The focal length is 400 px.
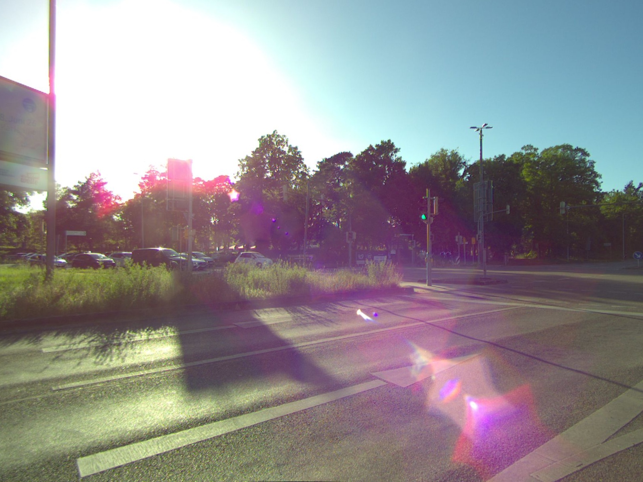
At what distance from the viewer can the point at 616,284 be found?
1511 centimetres

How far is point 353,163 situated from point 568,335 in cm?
6009

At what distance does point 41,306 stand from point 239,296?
3955 millimetres

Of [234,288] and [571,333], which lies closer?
[571,333]

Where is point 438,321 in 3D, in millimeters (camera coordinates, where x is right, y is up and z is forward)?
(2181, -1449, 7521)

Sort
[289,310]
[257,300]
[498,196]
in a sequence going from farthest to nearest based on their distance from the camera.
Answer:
[498,196] > [257,300] > [289,310]

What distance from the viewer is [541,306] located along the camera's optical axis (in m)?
9.57

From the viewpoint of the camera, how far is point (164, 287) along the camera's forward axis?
8468 mm

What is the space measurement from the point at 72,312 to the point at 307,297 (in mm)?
5325

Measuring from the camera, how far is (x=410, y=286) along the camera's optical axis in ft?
42.5

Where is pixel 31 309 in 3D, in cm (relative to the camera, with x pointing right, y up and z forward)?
(-524, -118, 685)

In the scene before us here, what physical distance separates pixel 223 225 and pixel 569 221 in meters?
63.8

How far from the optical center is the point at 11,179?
7878mm

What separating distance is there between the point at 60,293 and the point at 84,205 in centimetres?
6938

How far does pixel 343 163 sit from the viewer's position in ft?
252

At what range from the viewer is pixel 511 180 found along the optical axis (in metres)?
63.8

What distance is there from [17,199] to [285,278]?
26.7 metres

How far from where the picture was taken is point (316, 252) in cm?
6791

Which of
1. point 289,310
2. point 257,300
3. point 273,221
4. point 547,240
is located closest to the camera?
point 289,310

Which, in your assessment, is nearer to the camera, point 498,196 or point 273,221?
point 273,221

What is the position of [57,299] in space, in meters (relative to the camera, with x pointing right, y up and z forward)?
(-4.92, -1.04, 7.09)

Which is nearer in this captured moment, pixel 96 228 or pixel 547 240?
pixel 96 228

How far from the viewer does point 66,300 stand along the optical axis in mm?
7339
